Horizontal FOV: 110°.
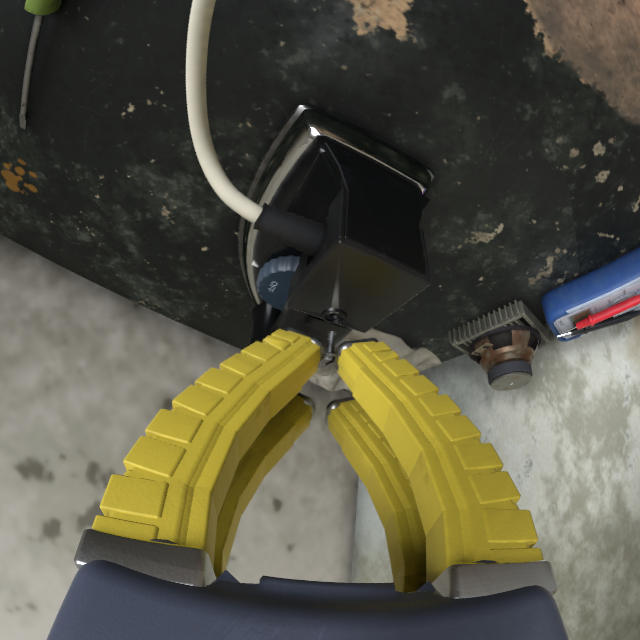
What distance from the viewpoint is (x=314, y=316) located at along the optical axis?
150 mm

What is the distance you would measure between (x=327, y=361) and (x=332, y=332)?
1.4 cm

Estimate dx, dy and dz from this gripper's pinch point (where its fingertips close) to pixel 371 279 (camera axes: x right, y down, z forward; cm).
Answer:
(1.7, -4.2, -2.2)

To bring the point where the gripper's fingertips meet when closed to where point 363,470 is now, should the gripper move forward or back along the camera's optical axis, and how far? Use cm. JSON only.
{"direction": "back", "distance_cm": 2.6}

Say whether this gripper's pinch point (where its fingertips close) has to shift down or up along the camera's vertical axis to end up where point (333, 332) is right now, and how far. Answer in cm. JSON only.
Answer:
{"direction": "up", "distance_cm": 2.2}

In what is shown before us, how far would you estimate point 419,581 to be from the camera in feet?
0.228

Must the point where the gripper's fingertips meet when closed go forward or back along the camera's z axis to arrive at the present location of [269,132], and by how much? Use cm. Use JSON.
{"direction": "forward", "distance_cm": 3.3}

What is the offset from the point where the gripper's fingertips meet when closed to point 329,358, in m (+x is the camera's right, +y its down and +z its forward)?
(0.002, -0.012, -0.013)

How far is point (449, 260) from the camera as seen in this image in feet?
0.850

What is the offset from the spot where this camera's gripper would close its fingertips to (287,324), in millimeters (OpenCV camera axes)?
(-18, -25, 13)

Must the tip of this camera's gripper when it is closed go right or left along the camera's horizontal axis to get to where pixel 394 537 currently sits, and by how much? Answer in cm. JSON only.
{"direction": "right", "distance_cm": 2.2}

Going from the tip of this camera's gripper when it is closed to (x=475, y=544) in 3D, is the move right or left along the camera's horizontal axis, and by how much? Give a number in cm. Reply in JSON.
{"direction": "right", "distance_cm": 3.0}

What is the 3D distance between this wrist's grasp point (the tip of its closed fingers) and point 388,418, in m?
0.048

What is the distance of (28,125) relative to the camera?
0.152 m

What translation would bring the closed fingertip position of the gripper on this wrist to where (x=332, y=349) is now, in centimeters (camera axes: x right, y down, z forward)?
(0.3, -1.5, -0.8)

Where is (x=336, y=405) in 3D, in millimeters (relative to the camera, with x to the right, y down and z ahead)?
(7, 38, 143)

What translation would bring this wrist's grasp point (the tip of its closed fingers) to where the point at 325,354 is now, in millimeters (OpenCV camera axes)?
(0, -13, -12)

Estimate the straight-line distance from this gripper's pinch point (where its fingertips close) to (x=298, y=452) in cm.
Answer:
34.2
